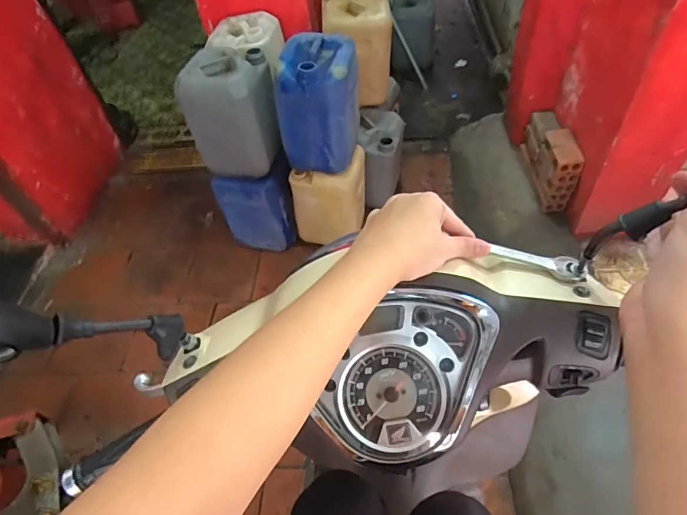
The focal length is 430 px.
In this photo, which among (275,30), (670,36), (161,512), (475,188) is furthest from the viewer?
(475,188)

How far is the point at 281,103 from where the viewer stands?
1.363m

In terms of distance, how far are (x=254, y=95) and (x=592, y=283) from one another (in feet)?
4.094

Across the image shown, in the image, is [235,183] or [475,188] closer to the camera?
[235,183]

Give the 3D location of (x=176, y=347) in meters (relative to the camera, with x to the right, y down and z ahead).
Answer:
(-0.157, 0.085, 0.402)

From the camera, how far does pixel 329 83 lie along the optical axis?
4.151 feet

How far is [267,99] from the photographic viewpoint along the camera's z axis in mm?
1486

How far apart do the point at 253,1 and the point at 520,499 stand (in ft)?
6.383

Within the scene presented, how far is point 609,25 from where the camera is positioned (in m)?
1.423

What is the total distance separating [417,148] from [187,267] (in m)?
1.270

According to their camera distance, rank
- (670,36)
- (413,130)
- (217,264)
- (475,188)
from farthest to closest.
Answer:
(413,130) → (475,188) → (217,264) → (670,36)

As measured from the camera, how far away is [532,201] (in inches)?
77.88

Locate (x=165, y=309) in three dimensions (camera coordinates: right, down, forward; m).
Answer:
(-0.750, 0.220, 1.796)

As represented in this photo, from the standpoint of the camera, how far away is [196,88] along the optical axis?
142.7cm

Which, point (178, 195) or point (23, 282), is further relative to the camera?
point (178, 195)

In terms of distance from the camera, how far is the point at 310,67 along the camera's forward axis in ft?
4.187

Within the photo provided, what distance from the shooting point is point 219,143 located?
4.882ft

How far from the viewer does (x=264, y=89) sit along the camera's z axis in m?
1.461

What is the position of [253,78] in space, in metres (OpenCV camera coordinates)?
(-0.296, -0.593, 1.408)

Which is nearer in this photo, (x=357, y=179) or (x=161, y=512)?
(x=161, y=512)

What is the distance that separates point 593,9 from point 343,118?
95.9 cm

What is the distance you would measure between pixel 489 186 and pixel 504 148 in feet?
0.684

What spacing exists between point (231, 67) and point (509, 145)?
1.358 meters
